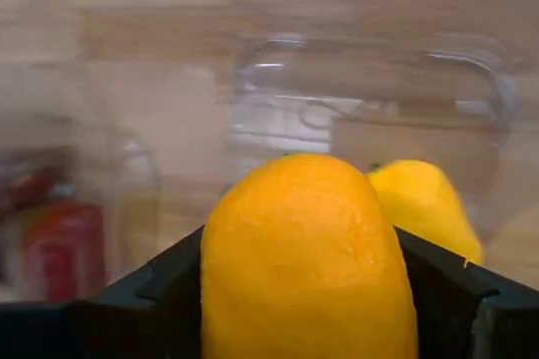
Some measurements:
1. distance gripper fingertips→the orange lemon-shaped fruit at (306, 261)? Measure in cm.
4.1 centimetres
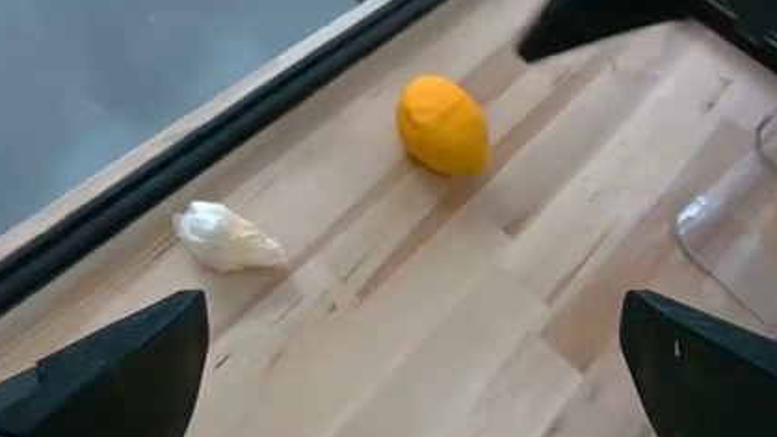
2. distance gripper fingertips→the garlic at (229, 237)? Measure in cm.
26.5 centimetres
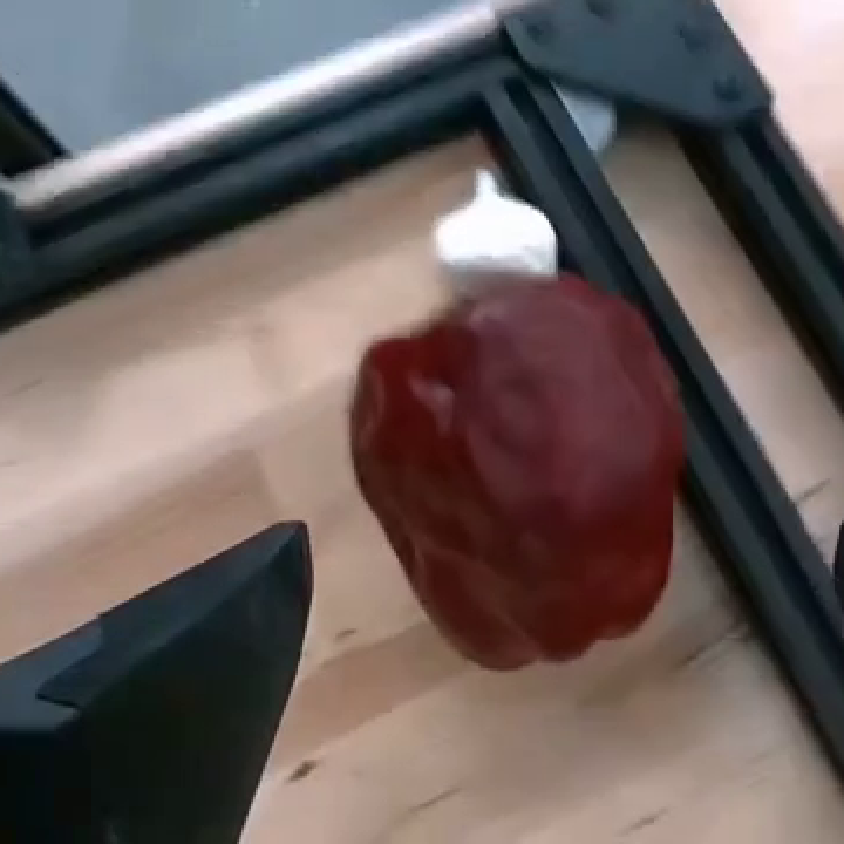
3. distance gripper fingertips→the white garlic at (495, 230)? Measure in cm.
11.7 centimetres
